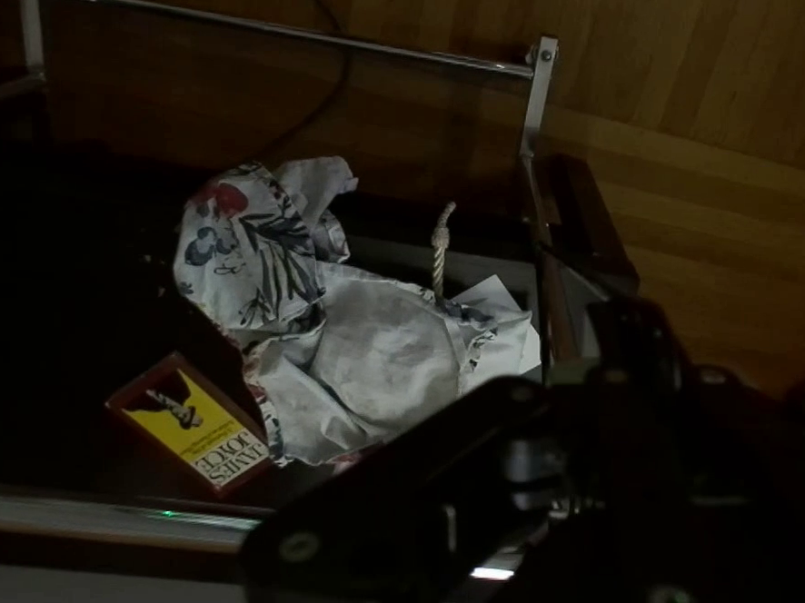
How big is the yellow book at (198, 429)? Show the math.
Physical size ≈ 18.7 cm
Edge pixels: (138, 376), (253, 477)
Apparent size = √((253 - 138)² + (477 - 376)²) = 153 px
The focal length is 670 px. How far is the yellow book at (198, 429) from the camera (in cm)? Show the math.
Depth = focal length · physical size / apparent size = 670 · 18.7 / 153 = 81.9 cm
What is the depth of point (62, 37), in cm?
102.6
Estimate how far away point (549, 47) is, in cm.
95.6
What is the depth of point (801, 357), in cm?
138.4
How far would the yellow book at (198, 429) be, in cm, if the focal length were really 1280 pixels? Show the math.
Depth = focal length · physical size / apparent size = 1280 · 18.7 / 153 = 156.4 cm
